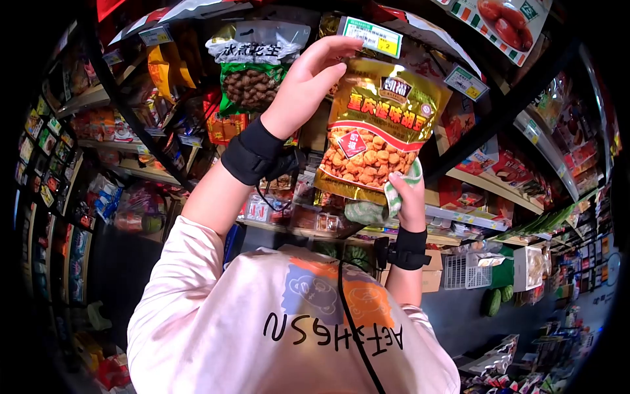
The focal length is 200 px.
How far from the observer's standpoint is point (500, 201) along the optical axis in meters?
0.693

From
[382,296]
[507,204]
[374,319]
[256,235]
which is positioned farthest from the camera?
[256,235]

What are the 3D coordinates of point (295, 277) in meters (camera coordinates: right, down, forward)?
(-0.034, 0.101, 0.256)

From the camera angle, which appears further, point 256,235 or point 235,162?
point 256,235

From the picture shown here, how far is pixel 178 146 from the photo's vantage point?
69.0 cm

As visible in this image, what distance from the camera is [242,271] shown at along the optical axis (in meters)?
0.247

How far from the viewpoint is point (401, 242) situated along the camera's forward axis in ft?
1.266

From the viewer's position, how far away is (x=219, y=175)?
25.0cm

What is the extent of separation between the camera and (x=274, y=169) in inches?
11.24

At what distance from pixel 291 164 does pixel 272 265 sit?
0.470 feet

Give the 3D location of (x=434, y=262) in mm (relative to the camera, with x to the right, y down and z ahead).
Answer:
(878, 468, 1336)

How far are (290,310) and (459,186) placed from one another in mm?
657

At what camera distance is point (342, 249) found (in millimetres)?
1340

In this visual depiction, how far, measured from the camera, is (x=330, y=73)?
0.189m

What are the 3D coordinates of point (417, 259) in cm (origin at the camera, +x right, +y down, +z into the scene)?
(19.4, 11.6, 36.3)

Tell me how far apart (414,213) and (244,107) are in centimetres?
41.8

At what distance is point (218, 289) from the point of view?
194 millimetres

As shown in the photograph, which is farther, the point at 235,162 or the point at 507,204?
the point at 507,204

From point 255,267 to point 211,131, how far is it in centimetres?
63.6

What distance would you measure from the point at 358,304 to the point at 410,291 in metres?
0.197

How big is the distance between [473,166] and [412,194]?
0.256 m

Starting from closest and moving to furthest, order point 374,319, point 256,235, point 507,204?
point 374,319, point 507,204, point 256,235

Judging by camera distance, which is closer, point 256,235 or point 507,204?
point 507,204
